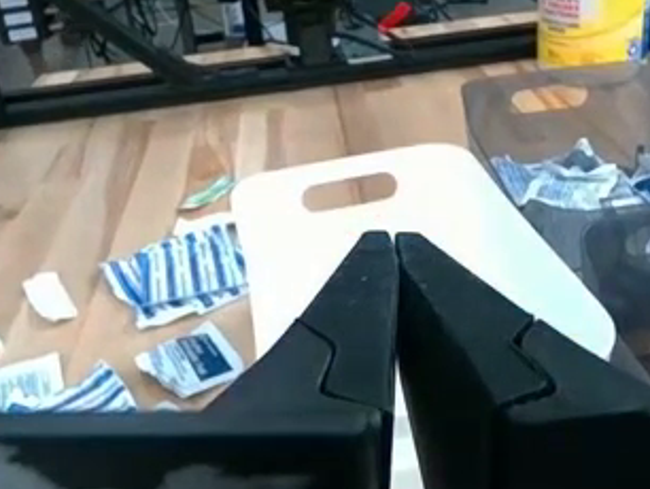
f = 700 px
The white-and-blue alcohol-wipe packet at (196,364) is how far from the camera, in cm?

It's 37.5 centimetres away.

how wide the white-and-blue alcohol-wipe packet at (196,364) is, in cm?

I'd put it at 4.3 centimetres.

